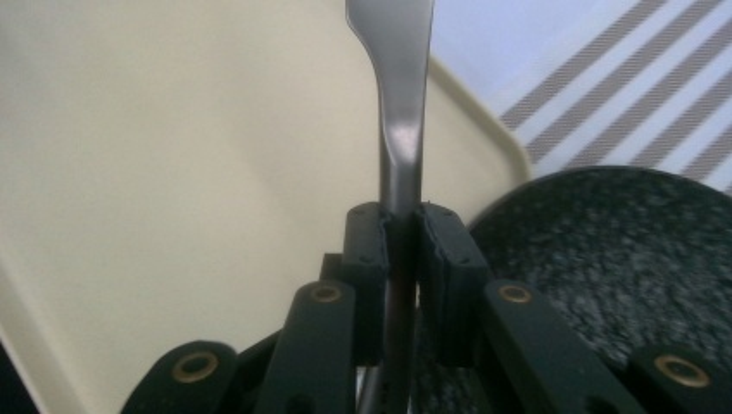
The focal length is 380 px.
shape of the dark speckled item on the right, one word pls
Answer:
Round
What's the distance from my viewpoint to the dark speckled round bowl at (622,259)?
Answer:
183 mm.
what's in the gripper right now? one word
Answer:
Knife
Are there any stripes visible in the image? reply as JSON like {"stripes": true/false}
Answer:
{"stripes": true}
